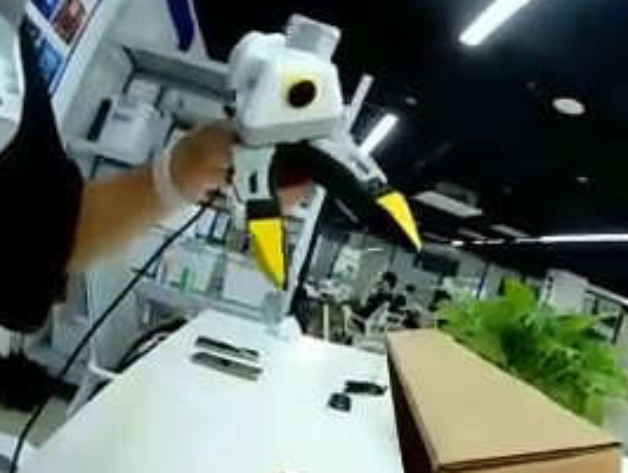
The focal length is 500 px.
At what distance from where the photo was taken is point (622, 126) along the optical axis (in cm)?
301.8

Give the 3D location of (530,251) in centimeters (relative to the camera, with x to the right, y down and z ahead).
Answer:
(230.0, 14.2, 496.9)

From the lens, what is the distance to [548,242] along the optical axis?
15.612ft

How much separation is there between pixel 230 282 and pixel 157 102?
1825 mm

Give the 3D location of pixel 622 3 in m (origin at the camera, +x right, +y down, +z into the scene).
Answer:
(1.412, -1.285, 2.014)

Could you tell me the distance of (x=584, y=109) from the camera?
10.211 feet

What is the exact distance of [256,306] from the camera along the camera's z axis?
2.60 metres

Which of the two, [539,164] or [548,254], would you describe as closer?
[539,164]

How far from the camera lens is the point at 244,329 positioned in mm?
1623

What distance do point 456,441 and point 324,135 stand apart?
323 mm

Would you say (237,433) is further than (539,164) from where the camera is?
No

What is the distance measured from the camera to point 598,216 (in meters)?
4.49

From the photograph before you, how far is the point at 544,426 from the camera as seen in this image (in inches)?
3.92

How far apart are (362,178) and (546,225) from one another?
4961mm

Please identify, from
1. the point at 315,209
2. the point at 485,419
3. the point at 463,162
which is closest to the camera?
the point at 485,419

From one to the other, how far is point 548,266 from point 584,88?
2580 millimetres

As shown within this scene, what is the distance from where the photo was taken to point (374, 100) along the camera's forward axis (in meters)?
4.41

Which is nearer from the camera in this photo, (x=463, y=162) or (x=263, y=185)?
(x=263, y=185)

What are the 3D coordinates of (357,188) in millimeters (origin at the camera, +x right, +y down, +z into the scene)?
(32, -36, 372)

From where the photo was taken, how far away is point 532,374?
0.69 m

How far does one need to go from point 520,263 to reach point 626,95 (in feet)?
8.78

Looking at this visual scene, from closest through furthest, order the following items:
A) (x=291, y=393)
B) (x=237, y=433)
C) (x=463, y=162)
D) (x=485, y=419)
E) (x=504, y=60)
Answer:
(x=485, y=419) < (x=237, y=433) < (x=291, y=393) < (x=504, y=60) < (x=463, y=162)

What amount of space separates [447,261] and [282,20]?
301.7cm
